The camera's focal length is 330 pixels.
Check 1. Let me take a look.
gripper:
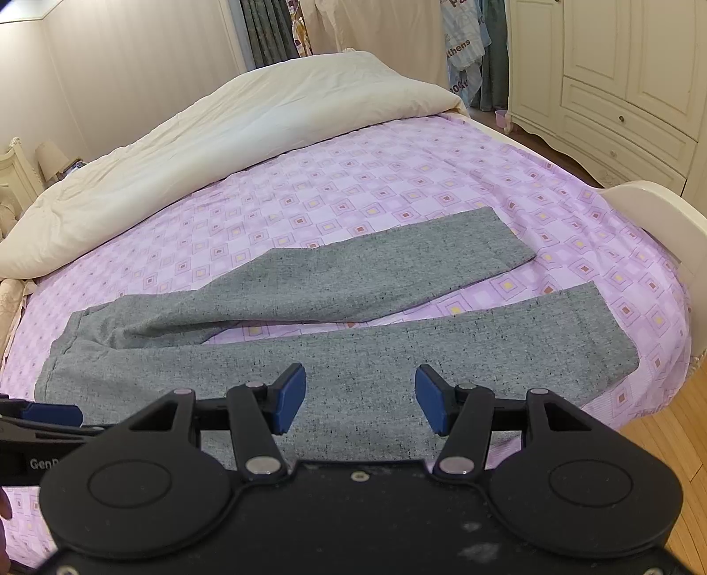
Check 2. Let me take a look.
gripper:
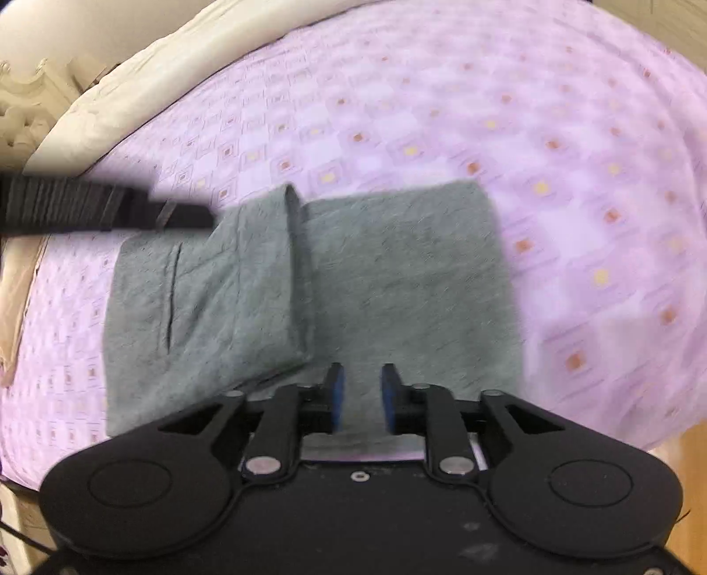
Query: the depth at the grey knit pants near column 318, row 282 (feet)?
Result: Its depth is about 0.9 feet.
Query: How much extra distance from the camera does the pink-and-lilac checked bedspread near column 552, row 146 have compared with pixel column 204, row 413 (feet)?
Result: Depth difference is 0.6 feet.
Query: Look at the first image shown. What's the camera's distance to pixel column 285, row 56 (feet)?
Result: Depth: 5.5 feet.
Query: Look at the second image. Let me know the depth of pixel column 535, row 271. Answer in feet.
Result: Its depth is about 0.7 feet.
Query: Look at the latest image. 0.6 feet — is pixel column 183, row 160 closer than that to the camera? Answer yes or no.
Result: No
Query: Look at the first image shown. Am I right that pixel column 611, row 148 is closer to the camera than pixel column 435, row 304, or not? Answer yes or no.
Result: No
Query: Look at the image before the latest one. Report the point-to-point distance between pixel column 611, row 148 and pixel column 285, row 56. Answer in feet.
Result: Close to 6.8 feet.
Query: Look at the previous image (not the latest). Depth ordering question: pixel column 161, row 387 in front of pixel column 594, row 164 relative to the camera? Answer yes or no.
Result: Yes
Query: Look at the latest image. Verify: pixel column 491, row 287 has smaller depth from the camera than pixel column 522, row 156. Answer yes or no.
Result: Yes
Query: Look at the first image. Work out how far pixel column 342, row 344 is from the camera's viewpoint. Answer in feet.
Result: That's 1.0 feet.
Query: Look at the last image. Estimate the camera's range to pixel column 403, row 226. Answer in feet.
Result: Depth: 0.9 feet.
